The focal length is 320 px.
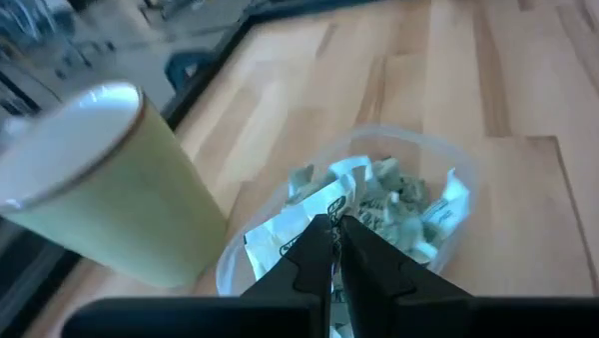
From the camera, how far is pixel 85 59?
354.2cm

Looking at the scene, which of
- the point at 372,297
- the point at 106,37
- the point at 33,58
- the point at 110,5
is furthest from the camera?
the point at 110,5

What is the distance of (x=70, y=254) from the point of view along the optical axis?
274 mm

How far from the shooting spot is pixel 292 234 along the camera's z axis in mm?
121

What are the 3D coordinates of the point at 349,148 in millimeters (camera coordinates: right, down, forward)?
(42, -17, 271)

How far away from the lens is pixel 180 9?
3616mm

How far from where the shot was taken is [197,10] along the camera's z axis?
342.4cm

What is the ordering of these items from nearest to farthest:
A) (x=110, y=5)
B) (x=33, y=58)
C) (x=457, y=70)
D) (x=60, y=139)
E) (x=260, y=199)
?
(x=60, y=139) < (x=260, y=199) < (x=457, y=70) < (x=33, y=58) < (x=110, y=5)

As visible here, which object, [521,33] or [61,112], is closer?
[61,112]

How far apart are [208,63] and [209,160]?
0.180 m

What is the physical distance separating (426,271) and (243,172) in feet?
0.787

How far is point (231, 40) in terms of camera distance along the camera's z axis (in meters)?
0.480

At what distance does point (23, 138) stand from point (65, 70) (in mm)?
4114

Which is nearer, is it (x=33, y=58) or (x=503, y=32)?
(x=503, y=32)

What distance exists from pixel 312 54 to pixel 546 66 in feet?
0.792

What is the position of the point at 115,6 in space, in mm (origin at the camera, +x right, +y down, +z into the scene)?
(-2331, -2054, 4129)

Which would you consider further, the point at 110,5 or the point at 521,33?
the point at 110,5

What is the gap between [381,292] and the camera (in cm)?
6.2

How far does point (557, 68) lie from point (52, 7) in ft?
15.109

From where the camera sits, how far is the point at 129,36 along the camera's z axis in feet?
11.926

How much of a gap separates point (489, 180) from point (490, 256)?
5.5 centimetres

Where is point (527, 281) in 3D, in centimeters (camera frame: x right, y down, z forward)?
(11.9, 5.8, 16.3)

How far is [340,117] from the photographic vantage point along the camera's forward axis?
11.89 inches
